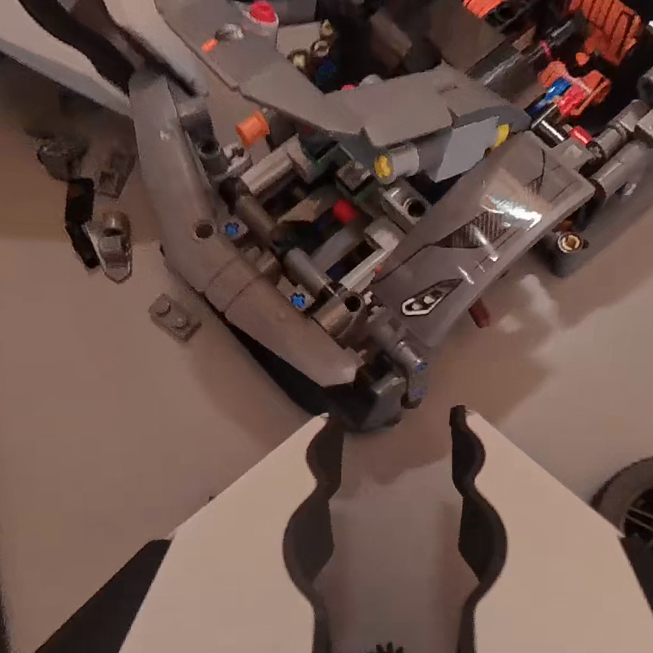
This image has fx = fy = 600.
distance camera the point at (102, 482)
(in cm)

About 18.7 cm

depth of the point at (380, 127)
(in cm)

About 14.2 cm

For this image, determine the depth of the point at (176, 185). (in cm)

About 18.1 cm

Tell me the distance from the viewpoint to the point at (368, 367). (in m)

About 0.156 m

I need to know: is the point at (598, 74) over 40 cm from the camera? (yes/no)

No

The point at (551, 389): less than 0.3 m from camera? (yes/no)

Yes

